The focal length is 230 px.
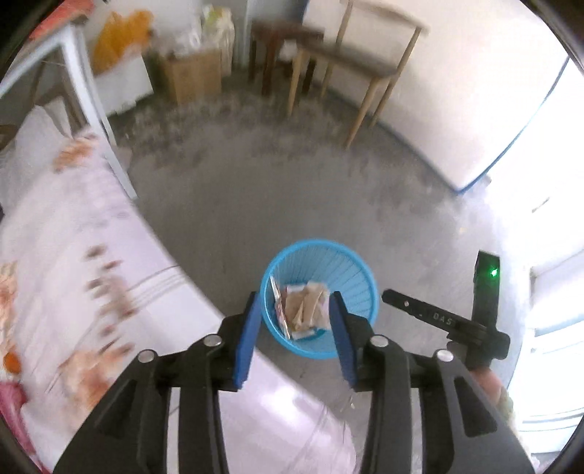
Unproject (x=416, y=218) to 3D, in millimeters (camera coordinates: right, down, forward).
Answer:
(538, -119, 863)

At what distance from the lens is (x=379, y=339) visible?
7.3 cm

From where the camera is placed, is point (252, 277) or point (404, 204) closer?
point (252, 277)

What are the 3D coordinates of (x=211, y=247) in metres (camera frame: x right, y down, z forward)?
(-0.247, 0.006, 0.660)

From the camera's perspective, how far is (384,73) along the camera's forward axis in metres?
0.62

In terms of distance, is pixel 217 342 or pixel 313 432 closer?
pixel 217 342

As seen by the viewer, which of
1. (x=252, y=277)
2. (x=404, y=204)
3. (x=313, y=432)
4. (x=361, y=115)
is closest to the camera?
(x=313, y=432)

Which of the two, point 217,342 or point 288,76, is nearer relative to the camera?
point 217,342

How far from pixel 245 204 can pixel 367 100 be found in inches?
24.35

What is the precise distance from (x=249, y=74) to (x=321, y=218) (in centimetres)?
109.1

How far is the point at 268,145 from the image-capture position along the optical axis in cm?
87.7

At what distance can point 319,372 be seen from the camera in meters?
0.58

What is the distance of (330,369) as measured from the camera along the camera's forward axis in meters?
0.58

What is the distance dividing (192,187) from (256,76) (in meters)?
1.00

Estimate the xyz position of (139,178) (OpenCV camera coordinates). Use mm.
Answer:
(-600, -263, 709)

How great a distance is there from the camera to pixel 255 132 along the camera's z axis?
90.1cm

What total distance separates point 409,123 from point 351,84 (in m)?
0.41

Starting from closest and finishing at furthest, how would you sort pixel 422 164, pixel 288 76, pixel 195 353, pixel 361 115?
pixel 195 353 < pixel 361 115 < pixel 422 164 < pixel 288 76

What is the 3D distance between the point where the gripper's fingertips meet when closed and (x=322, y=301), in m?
0.42

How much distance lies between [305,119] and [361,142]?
0.30 m

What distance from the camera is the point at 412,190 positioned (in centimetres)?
93.0

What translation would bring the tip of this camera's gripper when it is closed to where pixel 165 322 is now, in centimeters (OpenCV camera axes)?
(-10.1, 2.7, 2.1)

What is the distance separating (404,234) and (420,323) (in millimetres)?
353

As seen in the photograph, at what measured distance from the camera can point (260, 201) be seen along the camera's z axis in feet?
2.48

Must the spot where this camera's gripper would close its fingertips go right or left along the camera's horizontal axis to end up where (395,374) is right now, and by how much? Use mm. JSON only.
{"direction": "right", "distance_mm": 32}

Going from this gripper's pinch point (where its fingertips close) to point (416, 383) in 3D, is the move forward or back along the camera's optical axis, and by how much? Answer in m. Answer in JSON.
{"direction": "back", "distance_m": 0.070}

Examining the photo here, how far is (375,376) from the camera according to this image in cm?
6.3
